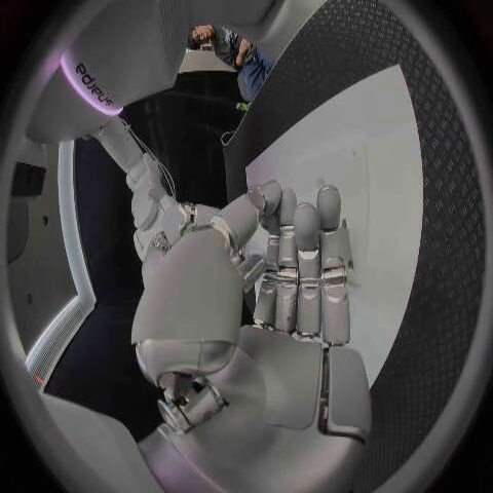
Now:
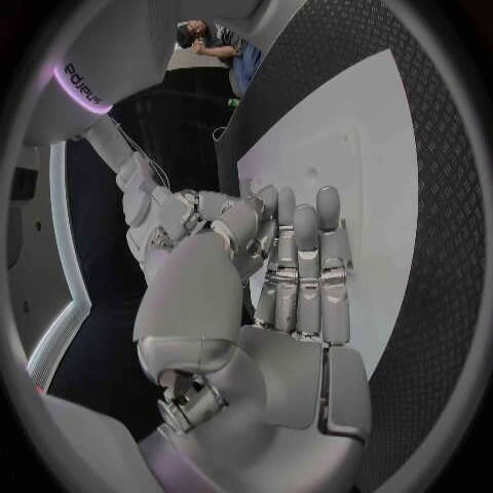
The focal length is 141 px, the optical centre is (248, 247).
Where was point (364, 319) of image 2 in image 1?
[367, 327]
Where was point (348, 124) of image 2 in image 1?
[356, 138]
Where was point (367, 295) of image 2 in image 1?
[370, 304]
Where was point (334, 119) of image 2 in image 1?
[342, 132]
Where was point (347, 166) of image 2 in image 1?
[354, 179]
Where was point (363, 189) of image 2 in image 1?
[368, 202]
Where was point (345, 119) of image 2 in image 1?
[353, 133]
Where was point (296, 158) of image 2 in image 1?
[304, 168]
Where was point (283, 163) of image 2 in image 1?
[292, 173]
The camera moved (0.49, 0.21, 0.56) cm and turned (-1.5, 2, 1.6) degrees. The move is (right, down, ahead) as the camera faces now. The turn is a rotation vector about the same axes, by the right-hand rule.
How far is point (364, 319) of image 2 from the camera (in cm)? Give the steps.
Match in image 1: (367, 327)
Lens distortion: too large to triangulate
Depth by eye ≈ 10.9 cm
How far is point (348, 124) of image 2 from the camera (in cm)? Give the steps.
Match in image 1: (356, 138)
Lens distortion: too large to triangulate
Depth by eye ≈ 9.1 cm
